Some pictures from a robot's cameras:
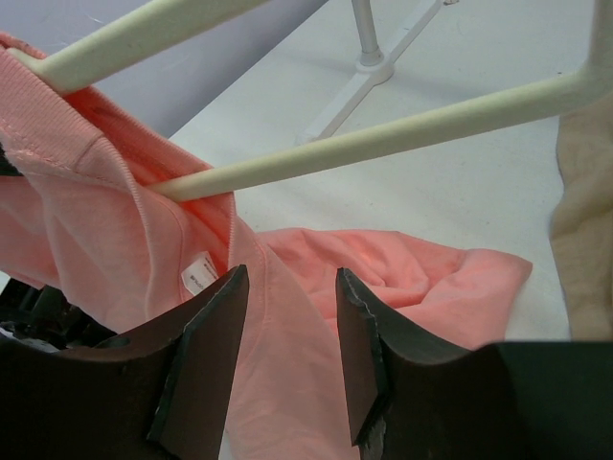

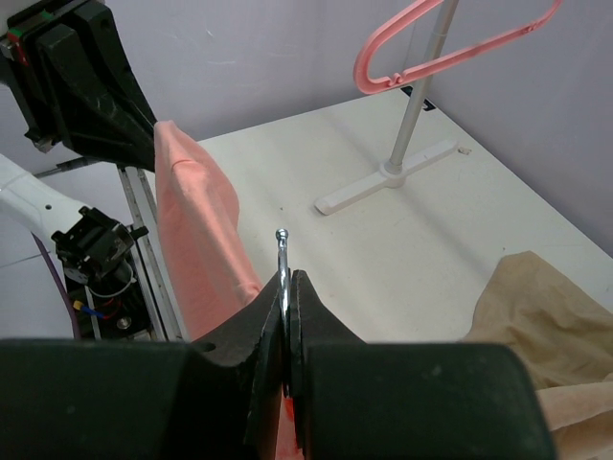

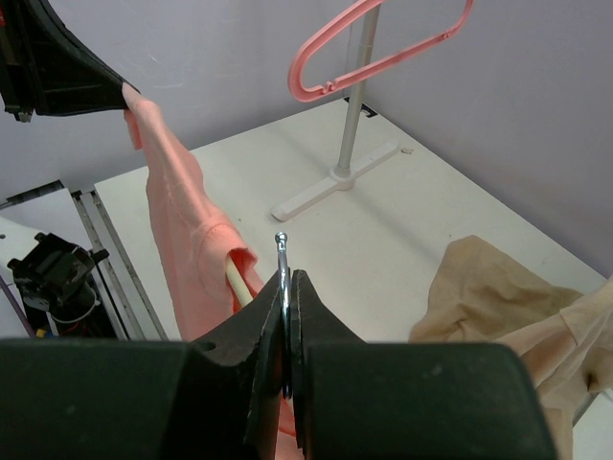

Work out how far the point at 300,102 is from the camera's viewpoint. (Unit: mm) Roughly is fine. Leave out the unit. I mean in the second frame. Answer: 910
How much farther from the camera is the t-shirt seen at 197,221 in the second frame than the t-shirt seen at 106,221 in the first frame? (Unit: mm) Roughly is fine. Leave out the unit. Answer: 43
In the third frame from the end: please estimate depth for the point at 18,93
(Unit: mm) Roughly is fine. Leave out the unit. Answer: 116
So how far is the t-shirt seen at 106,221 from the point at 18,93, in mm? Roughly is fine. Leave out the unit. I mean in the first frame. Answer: 60
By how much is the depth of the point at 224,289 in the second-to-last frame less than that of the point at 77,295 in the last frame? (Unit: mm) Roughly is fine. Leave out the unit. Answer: 335
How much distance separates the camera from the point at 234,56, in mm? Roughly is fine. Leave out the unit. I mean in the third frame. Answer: 808
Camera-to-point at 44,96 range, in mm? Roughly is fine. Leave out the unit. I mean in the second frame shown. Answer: 243
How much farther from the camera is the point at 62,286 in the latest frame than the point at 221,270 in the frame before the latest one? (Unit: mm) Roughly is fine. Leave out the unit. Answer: 288
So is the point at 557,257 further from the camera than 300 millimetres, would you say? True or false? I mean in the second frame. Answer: True.
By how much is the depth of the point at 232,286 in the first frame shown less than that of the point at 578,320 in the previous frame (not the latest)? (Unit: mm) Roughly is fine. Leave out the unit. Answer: 437
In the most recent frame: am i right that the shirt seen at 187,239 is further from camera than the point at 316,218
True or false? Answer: False.
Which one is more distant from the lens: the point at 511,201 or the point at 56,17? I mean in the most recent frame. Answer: point at 511,201
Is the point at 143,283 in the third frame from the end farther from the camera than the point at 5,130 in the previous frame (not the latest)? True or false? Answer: False.
